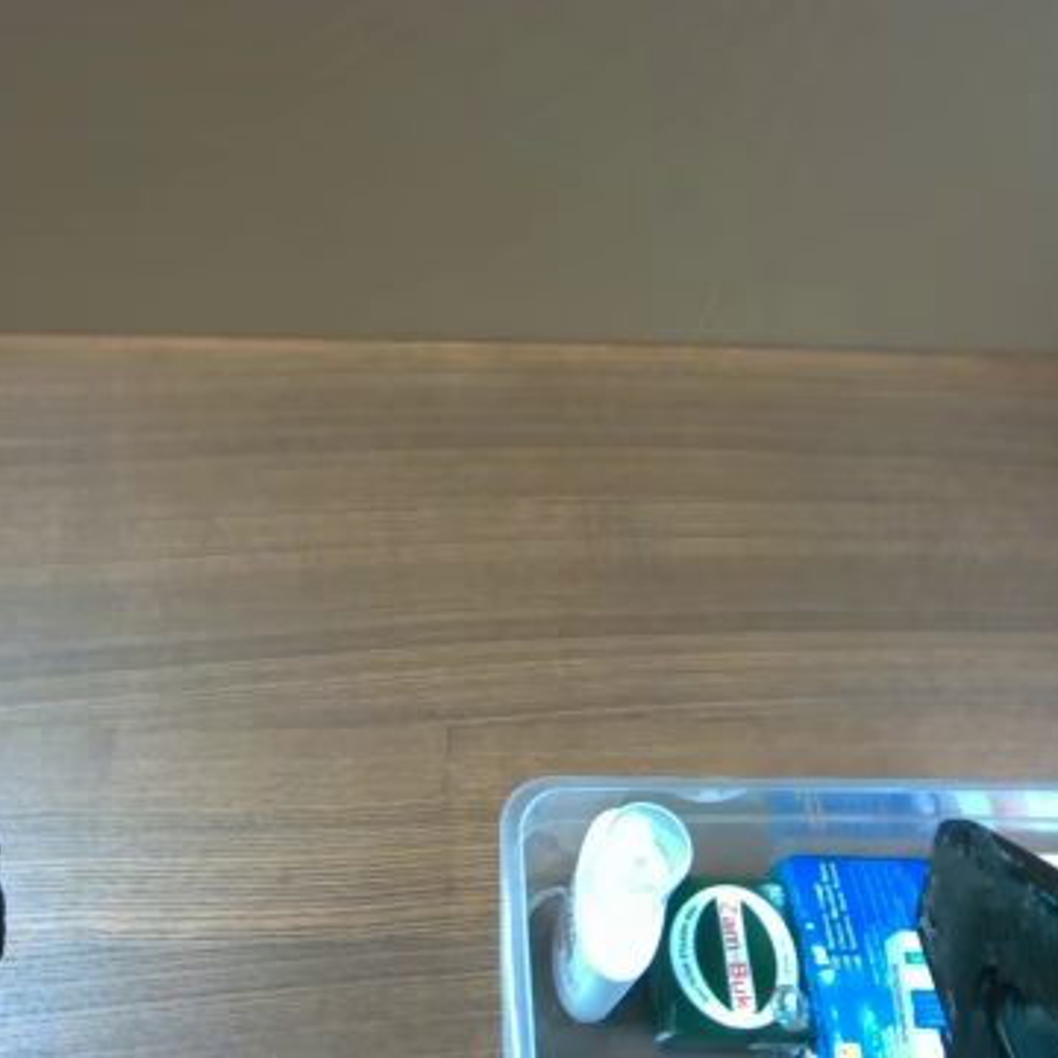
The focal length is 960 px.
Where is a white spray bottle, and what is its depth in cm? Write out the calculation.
Pixel: (636, 847)
Opposite edges: (568, 893), (658, 929)
Span in the image = sqrt((658 - 568)**2 + (929 - 893)**2) = 97 px
True span ~ 3.3 cm
Distance from the camera = focal length * true span / span in the image = 960 * 3.3 / 97 = 32.7 cm
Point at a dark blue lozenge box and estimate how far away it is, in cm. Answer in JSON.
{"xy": [853, 894], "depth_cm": 41.7}
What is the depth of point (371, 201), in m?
0.555
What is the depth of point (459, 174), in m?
0.546
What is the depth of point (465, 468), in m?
0.586
